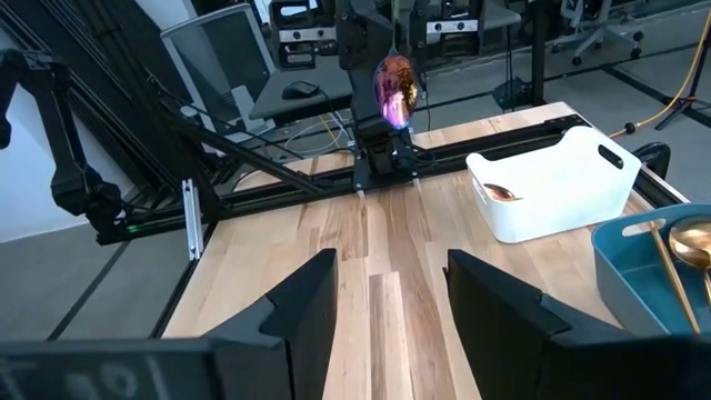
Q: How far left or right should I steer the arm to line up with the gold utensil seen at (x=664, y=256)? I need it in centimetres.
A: Right: 31 cm.
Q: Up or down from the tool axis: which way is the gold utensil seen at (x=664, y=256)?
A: Down.
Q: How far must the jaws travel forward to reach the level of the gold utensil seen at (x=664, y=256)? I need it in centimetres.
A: 24 cm.
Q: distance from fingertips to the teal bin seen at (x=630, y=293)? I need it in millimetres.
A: 328 mm.
